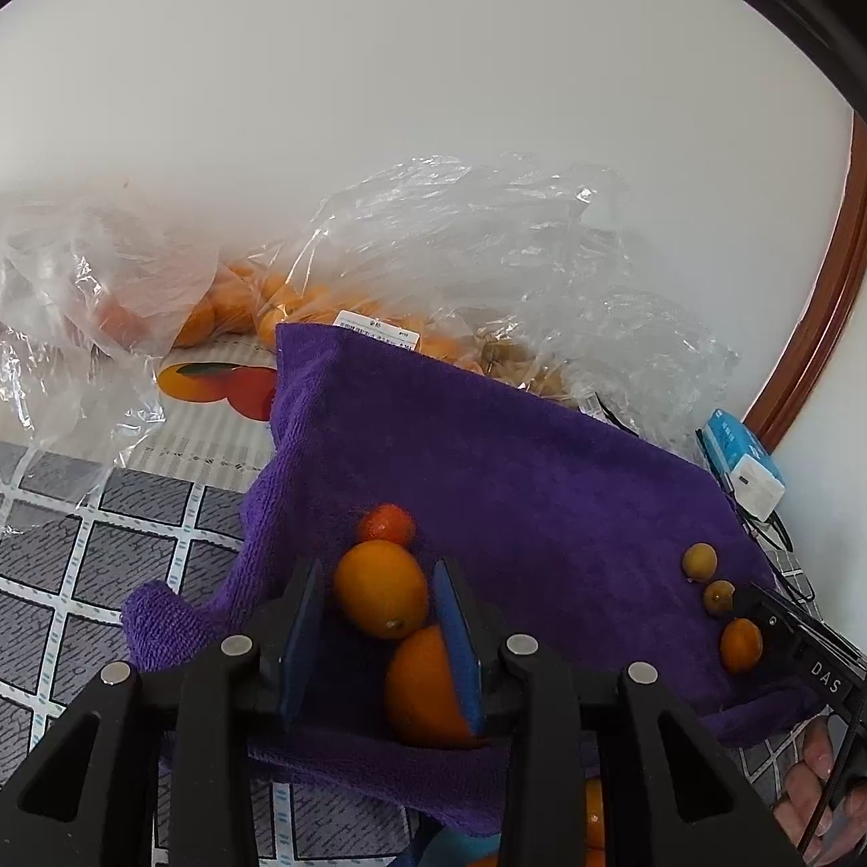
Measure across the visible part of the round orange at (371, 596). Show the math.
True span ≈ 2.8 cm
Endpoints: (345, 614), (418, 565)
Apparent span = sqrt((418 - 345)^2 + (614 - 565)^2) = 88 px
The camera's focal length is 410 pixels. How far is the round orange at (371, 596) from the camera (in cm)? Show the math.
Depth = focal length * true span / apparent span = 410 * 2.8 / 88 = 13.0 cm
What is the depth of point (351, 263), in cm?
26.7
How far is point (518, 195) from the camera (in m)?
0.222
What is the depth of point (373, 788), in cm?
7.7
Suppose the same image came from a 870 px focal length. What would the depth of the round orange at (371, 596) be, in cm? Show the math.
Depth = focal length * true span / apparent span = 870 * 2.8 / 88 = 27.7 cm
